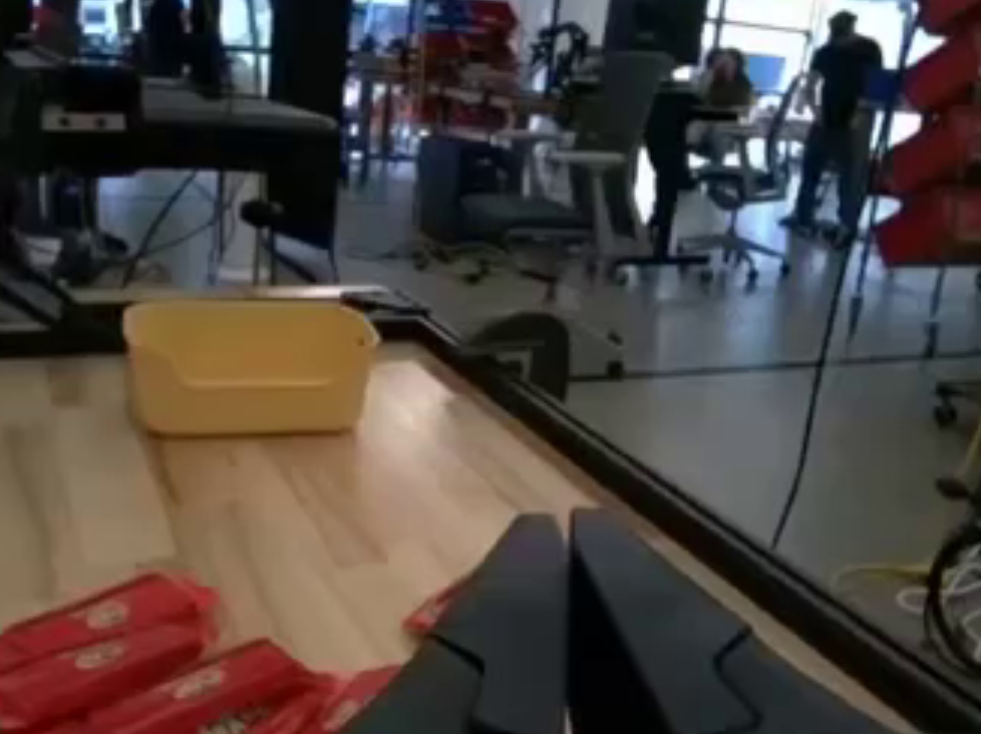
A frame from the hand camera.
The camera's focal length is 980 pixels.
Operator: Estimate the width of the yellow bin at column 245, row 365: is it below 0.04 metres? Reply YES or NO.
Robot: NO
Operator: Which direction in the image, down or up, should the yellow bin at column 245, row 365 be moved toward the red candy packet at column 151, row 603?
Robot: Down
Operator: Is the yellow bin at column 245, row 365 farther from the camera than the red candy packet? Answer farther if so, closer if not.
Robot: Farther
